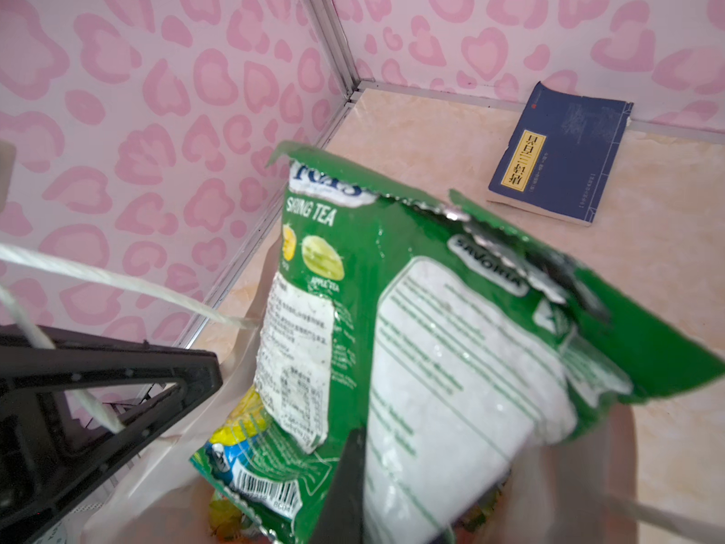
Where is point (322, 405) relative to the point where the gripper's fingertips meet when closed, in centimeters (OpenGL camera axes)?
(-1.8, 0.5, -1.9)

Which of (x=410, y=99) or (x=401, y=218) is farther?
(x=410, y=99)

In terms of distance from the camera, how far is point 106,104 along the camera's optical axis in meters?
0.399

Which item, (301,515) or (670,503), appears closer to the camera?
(301,515)

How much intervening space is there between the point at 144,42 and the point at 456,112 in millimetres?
451

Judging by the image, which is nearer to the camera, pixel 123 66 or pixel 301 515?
pixel 301 515

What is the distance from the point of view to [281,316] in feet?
0.393

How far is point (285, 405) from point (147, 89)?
0.486 meters

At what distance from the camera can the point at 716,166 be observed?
0.336 meters

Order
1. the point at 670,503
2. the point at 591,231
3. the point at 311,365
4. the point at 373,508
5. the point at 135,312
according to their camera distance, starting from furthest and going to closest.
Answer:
the point at 135,312, the point at 591,231, the point at 670,503, the point at 311,365, the point at 373,508

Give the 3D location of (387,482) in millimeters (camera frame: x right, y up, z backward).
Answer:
(6, -47, -72)

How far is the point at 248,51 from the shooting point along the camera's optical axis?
0.502 meters

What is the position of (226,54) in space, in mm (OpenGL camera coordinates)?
(-208, 313, -480)

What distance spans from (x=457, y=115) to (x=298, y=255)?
0.494m

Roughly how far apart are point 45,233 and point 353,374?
0.501 m

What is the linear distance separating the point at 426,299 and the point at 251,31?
0.583 meters

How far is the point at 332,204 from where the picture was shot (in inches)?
4.07

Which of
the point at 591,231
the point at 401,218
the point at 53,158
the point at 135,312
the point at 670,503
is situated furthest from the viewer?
the point at 135,312

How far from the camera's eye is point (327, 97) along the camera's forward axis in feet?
2.141

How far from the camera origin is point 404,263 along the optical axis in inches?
3.42

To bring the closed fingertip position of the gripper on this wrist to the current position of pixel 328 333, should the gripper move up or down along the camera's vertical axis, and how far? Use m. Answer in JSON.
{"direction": "up", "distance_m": 0.031}

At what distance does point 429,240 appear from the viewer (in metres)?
0.087

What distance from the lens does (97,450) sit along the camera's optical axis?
0.125 metres

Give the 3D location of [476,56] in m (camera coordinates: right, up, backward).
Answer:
(0.181, 0.317, -0.472)

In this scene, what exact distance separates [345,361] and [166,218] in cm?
51.3

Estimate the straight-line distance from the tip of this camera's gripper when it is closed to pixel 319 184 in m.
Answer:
0.082

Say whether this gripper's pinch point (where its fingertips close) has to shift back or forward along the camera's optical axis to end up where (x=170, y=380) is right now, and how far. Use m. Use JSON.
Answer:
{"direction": "forward", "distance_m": 0.038}
